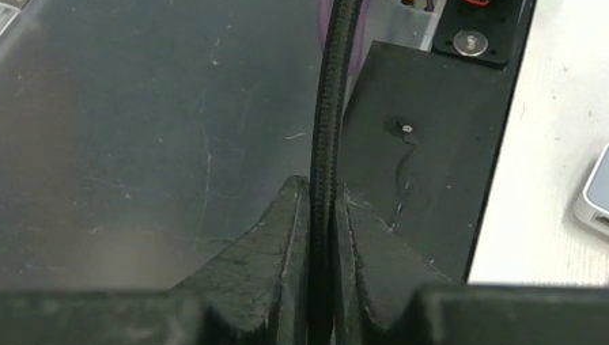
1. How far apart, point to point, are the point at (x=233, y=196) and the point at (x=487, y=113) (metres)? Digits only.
0.225
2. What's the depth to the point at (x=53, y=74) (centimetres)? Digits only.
58.1
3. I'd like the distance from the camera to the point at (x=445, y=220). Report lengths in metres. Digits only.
0.456
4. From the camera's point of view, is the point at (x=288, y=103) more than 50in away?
No.
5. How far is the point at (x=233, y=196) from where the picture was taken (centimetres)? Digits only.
49.1
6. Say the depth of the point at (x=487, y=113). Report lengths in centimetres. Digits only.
49.3
